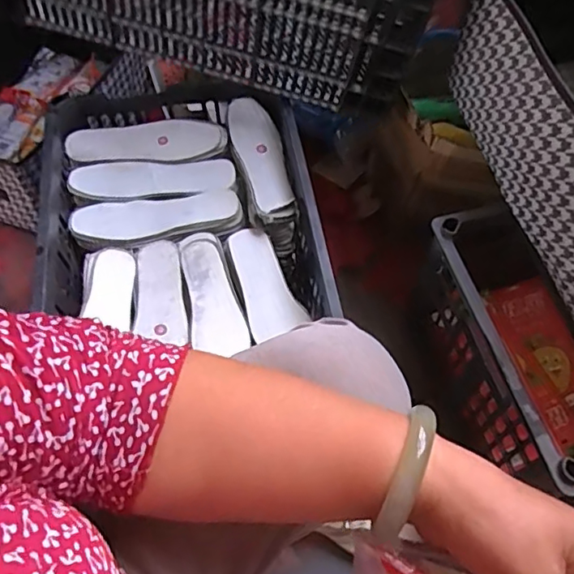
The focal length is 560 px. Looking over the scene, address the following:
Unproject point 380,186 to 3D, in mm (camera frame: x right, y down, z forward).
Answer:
(168, -181, 1002)

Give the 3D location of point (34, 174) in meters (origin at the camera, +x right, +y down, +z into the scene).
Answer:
(-0.411, -0.183, 0.909)

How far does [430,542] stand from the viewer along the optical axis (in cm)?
30.6

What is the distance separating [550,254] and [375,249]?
1.176ft

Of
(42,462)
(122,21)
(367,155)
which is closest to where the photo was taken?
(42,462)

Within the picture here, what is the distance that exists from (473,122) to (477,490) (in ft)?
1.821

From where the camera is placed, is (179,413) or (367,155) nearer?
(179,413)

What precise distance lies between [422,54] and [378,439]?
69.3cm

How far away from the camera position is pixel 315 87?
2.554 ft

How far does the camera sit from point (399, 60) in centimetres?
70.8

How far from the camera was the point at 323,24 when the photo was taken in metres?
0.681

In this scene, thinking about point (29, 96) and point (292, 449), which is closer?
point (292, 449)

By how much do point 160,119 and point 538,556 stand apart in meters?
0.795

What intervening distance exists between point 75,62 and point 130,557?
1.125 metres

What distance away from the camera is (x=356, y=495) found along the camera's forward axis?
0.956 feet

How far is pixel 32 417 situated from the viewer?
259 millimetres

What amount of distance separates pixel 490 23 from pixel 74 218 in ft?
1.915

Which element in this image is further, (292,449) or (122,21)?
(122,21)

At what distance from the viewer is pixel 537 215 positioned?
621mm

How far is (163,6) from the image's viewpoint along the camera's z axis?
0.717 meters

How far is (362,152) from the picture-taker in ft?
3.297

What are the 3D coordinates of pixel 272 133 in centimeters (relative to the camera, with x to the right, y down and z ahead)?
(-2.1, -22.7, 82.6)

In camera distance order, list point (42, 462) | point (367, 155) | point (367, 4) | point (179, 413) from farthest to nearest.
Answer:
point (367, 155) → point (367, 4) → point (179, 413) → point (42, 462)
